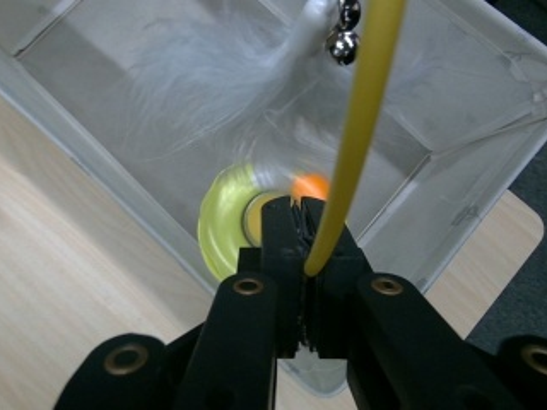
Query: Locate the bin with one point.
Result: 481,171
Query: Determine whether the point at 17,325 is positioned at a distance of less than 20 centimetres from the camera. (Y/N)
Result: N
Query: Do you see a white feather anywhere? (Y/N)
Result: Y
